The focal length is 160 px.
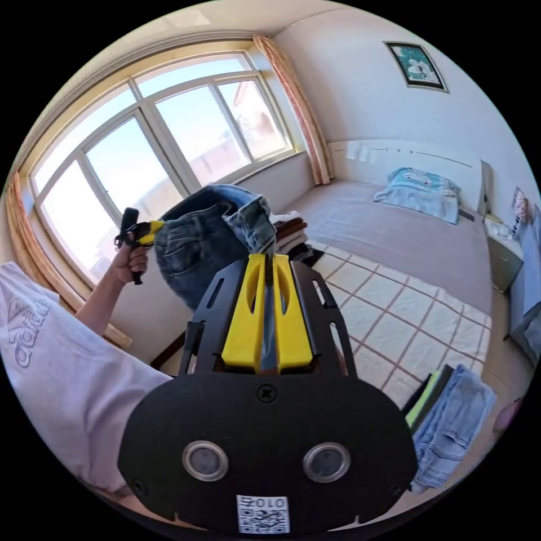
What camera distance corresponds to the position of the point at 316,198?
2067 millimetres

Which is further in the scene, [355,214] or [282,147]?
[282,147]

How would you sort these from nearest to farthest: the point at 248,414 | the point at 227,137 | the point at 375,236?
the point at 248,414, the point at 375,236, the point at 227,137

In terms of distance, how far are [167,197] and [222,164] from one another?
838mm

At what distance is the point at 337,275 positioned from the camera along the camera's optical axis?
1022 mm

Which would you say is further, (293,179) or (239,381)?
(293,179)

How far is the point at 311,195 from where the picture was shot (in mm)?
2181

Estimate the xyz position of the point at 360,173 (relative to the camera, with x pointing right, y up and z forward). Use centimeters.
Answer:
(135.6, 157.8, 188.1)

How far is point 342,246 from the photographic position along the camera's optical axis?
3.953 feet

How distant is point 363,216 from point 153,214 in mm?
2390

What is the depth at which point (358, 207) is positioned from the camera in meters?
1.532

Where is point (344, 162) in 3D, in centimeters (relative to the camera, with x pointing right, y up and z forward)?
(116.3, 182.6, 196.5)

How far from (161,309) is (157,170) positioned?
169.4 centimetres

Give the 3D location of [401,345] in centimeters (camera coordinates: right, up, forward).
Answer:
(61.9, -32.3, 55.9)

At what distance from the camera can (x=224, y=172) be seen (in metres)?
1.798

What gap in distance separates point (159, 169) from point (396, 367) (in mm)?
2649

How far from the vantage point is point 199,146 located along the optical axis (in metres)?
1.447

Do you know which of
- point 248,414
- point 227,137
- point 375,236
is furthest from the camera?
point 227,137

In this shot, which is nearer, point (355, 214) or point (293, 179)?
point (355, 214)

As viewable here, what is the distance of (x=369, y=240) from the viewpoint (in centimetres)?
112.5

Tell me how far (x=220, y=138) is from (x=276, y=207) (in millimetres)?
1267

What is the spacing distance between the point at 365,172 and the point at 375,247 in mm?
1643

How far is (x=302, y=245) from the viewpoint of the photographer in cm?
110.3
